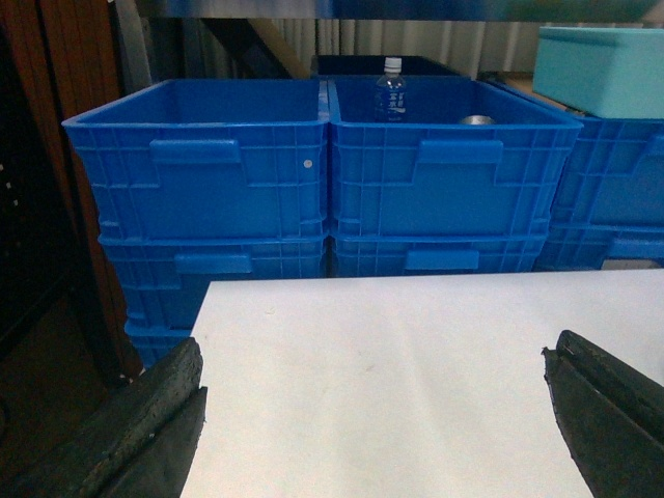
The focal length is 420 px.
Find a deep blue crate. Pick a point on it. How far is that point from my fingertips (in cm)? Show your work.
Where the fingertips would meet: at (378, 353), depth ≈ 10.0 cm
Deep blue crate: at (188, 158), depth ≈ 49.3 cm
Forward = object depth − fingertip depth = 49.3 − 10.0 = 39.3 cm
Right of the fingertips ≈ -18.9 cm
Down from the fingertips ≈ -14.1 cm
Straight-line distance = √(forward² + right² + down²) = √(39.3² + (-18.9)² + (-14.1)²) = 45.8 cm
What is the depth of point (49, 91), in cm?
81.3
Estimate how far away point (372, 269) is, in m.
0.61
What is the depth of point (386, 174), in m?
0.54
